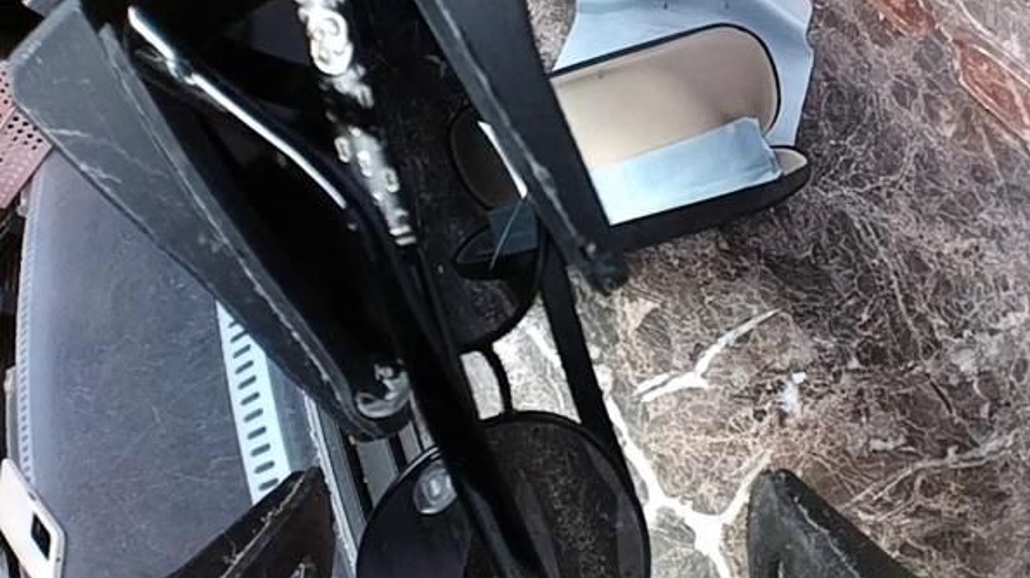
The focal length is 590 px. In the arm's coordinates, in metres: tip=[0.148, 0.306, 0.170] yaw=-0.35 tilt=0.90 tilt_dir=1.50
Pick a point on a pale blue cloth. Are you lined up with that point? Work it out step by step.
Pale blue cloth: pixel (632, 6)
Where the gripper would land if lowered straight down: (539, 508)
Error right in the image ≈ 0.003 m
Error up in the image ≈ 0.244 m
Image right, in the arm's axes = (cos(yaw), sin(yaw)) = (cos(-0.35), sin(-0.35)) = (0.939, -0.343)
Image up, in the arm's axes = (-sin(yaw), cos(yaw)) = (0.343, 0.939)
Move = error right · image right + error up · image up = 0.003 · (0.939, -0.343) + 0.244 · (0.343, 0.939) = (0.087, 0.228) m
Goal = tip + move = (0.148, 0.306) + (0.087, 0.228) = (0.235, 0.534) m
Length of the move = √(0.087² + 0.228²) = 0.244 m
Lined up (within 0.02 m)? 0.244 ≥ 0.02, so no
